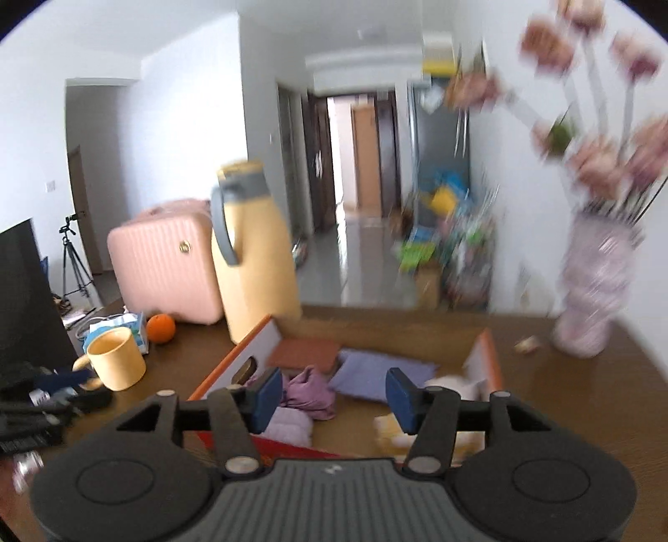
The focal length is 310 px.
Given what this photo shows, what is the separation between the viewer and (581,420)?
293mm

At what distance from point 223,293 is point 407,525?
1.715 ft

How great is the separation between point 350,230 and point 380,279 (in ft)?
6.07

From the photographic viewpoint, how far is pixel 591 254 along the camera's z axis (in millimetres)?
351

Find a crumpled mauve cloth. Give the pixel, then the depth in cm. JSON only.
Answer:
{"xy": [309, 392], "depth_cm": 35.1}

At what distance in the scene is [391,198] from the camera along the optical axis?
442.8 cm

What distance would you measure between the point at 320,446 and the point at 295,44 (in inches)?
169.81

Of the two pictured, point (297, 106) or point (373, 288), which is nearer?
point (373, 288)

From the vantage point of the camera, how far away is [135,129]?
2607mm

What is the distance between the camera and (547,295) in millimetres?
1002

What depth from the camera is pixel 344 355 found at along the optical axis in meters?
0.43

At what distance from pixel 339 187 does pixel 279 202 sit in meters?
1.85

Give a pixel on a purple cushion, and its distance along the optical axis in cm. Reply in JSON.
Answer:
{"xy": [375, 373], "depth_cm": 39.1}

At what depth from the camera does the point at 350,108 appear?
167.33 inches

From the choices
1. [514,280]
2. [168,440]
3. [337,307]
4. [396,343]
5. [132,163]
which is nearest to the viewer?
[168,440]

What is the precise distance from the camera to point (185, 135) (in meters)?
2.53

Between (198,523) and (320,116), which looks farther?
(320,116)

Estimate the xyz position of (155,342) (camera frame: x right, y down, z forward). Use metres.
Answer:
(-0.361, 0.085, 0.552)

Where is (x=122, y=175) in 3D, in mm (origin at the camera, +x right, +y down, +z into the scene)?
(-2547, -1508, 2897)

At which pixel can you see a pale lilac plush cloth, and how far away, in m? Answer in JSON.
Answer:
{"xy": [288, 425], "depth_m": 0.304}
